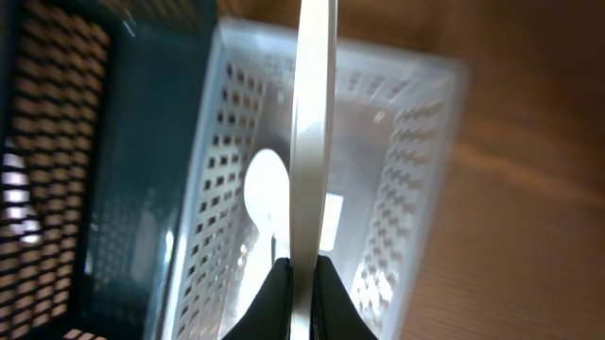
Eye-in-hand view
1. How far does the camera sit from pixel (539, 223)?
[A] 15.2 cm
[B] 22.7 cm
B
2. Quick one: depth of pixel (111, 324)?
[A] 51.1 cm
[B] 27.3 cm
B
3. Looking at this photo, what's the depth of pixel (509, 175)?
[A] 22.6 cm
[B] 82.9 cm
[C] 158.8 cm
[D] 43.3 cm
A
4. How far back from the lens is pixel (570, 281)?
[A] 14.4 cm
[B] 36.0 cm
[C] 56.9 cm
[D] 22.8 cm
D
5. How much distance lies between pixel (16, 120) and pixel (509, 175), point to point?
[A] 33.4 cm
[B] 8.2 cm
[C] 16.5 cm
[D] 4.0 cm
A
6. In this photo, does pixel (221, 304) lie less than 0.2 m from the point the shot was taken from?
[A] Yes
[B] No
B
